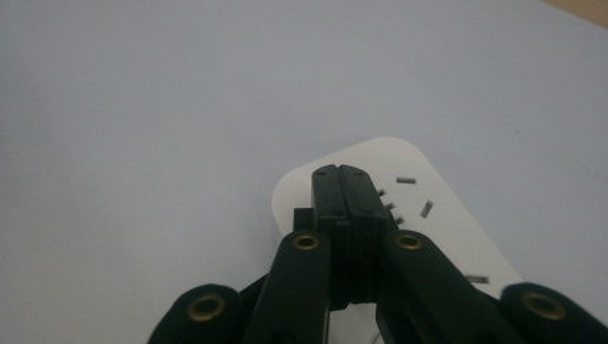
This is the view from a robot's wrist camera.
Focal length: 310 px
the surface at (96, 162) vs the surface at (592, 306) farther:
the surface at (96, 162)
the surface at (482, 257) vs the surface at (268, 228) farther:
the surface at (268, 228)
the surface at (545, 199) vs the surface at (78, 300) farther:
the surface at (545, 199)
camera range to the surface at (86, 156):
168 mm
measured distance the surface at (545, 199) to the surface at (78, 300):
220 mm
